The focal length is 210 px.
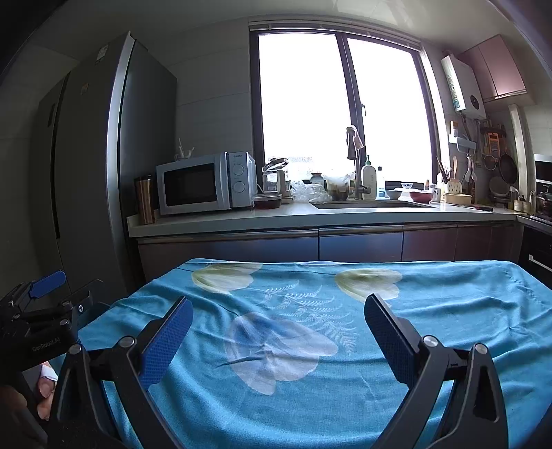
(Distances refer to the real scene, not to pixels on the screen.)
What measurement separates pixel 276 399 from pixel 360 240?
64.6 cm

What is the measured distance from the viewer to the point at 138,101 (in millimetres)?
686

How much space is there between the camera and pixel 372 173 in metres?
1.131

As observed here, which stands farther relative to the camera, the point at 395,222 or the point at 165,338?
the point at 395,222

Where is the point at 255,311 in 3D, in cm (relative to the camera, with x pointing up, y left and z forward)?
(-11.3, 3.6, 32.0)

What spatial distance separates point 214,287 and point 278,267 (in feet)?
0.486

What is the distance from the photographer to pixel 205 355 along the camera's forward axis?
225 mm

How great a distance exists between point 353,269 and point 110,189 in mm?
869

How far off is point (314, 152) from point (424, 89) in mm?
1220

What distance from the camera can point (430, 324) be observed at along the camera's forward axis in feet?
0.756

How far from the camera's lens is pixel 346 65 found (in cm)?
110.8

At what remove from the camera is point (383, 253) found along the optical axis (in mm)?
727

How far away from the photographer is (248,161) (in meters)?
0.879

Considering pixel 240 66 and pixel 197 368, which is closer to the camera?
pixel 197 368

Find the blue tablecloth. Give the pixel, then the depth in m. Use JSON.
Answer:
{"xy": [431, 310], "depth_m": 0.258}

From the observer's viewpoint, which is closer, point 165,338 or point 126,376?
point 126,376

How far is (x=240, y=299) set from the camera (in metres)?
0.351

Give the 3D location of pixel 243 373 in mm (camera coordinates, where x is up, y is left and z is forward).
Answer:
(-148, 39, 198)
